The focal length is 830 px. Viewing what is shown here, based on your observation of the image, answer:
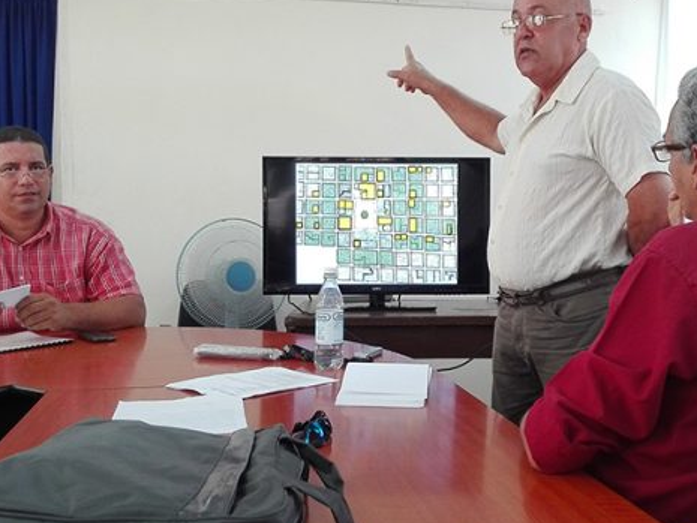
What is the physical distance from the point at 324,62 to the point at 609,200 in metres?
2.33

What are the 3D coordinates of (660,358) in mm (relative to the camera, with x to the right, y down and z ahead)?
(422, 132, 1098)

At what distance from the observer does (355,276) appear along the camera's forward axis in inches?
141

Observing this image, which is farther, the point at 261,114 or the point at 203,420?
the point at 261,114

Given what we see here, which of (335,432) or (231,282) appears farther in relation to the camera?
(231,282)

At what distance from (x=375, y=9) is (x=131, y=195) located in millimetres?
1520

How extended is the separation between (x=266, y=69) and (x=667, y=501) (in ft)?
10.9

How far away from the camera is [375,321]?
3362 mm

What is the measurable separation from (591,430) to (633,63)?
12.0ft

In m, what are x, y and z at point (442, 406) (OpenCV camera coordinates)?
(0.19, 0.29, 1.67)

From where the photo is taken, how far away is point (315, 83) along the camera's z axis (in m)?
4.16

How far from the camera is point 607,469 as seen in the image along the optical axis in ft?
4.09

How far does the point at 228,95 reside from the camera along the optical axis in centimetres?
412

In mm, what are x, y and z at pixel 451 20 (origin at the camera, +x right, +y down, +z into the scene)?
(533, -1245, 4235)

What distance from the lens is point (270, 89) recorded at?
4138mm

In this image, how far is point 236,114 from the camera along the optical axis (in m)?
4.13

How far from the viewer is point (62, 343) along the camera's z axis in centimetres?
235

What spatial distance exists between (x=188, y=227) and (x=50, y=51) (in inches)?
40.9

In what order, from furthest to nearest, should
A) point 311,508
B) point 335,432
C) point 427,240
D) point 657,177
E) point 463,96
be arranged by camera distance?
1. point 427,240
2. point 463,96
3. point 657,177
4. point 335,432
5. point 311,508

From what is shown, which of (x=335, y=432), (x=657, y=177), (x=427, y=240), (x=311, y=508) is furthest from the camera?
(x=427, y=240)

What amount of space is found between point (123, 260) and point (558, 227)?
139cm

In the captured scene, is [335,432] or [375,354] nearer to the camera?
[335,432]

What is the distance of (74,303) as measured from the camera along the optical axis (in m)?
2.54
